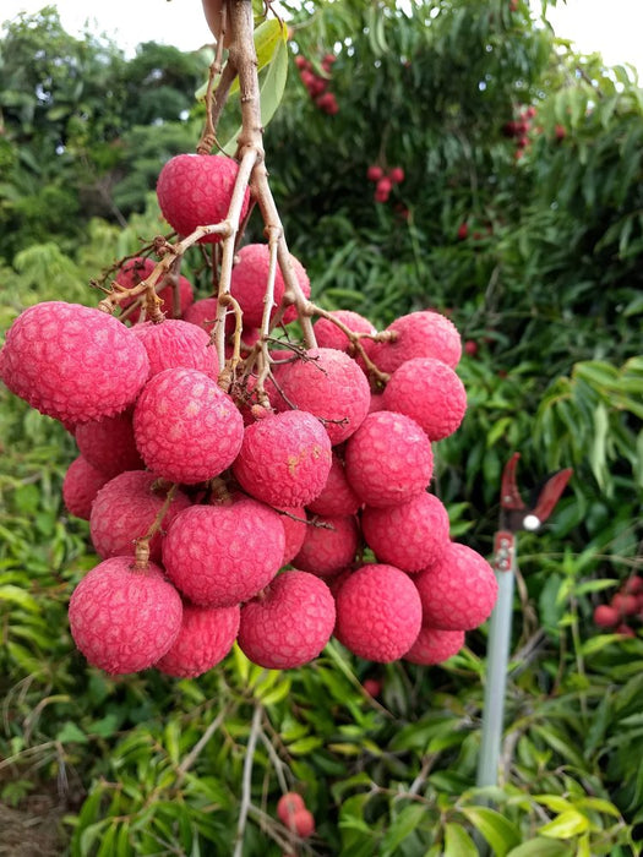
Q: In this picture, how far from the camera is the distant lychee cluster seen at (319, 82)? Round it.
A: It's roughly 6ft from the lens.
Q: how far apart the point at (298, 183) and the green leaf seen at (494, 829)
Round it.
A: I get 5ft.
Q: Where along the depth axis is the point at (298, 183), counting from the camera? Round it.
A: About 7ft from the camera.
